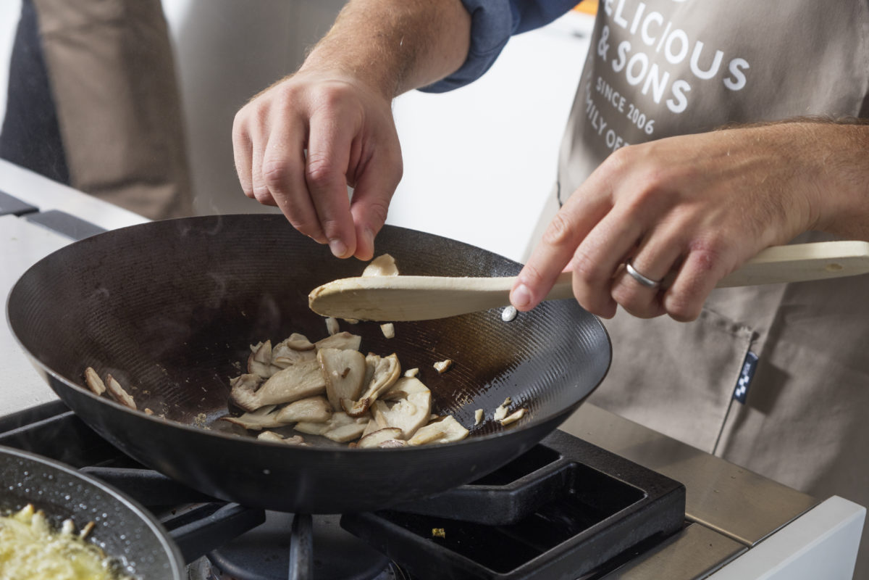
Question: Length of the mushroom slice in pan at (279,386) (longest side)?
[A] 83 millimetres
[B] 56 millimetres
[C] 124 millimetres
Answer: [B]

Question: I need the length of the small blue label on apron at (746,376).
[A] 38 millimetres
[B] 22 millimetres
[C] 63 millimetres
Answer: [A]

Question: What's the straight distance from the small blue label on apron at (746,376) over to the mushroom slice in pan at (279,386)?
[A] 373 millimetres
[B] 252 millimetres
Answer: [A]

